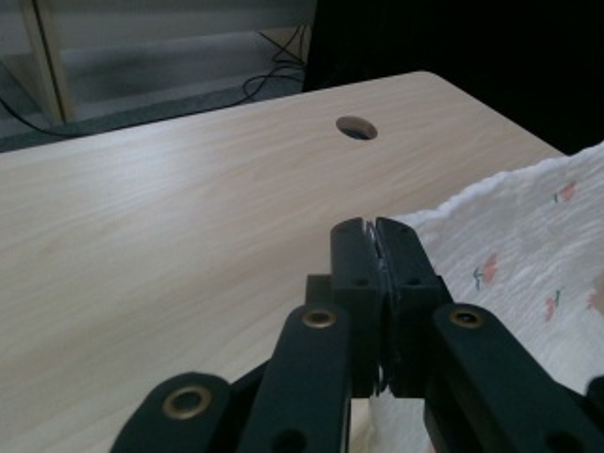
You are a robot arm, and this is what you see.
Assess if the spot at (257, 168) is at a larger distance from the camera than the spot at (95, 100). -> nope
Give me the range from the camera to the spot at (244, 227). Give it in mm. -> 330
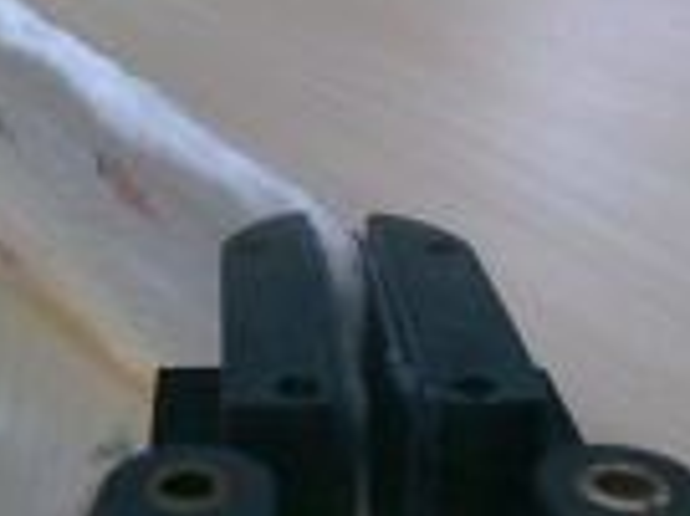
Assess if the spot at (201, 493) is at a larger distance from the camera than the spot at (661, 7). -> nope
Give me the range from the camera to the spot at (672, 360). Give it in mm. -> 345
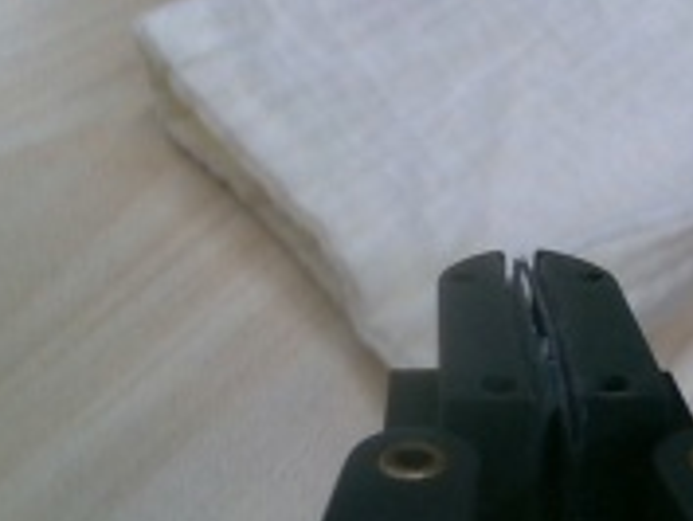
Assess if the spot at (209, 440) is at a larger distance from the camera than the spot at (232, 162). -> nope
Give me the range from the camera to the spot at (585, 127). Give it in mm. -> 186
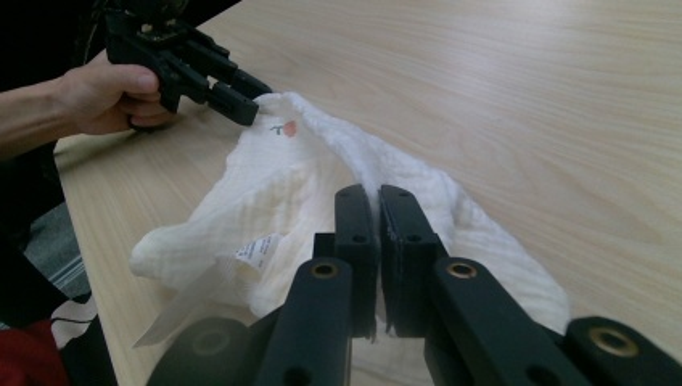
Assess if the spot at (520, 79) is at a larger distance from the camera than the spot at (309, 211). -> yep
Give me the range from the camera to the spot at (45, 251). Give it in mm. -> 1409
